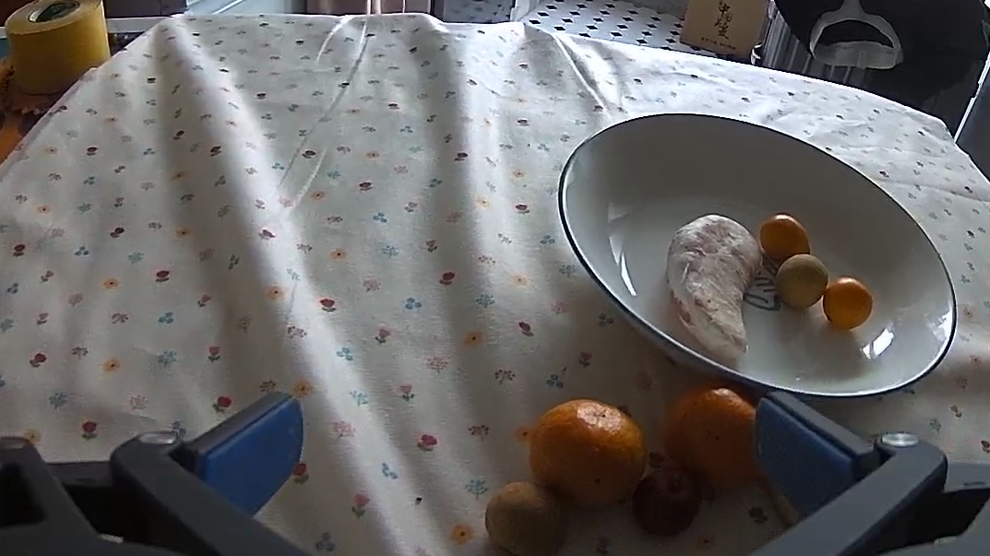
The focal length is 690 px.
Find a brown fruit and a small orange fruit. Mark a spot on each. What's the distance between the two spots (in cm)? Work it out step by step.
Brown fruit: at (527, 520), depth ≈ 20.7 cm
Small orange fruit: at (588, 454), depth ≈ 21.8 cm
Gap in the image plane ≈ 2.8 cm
Depth gap = 21.8 - 20.7 = 1.1 cm
Straight-line distance = √(gap in the image plane² + depth gap²) = √(2.8² + 1.1²) = 3.0 cm
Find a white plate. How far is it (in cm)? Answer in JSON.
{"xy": [650, 174], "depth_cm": 37.0}
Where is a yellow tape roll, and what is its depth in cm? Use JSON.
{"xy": [60, 33], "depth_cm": 38.2}
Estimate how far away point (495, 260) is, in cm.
32.0
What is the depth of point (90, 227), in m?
0.30
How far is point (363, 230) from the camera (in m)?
0.33
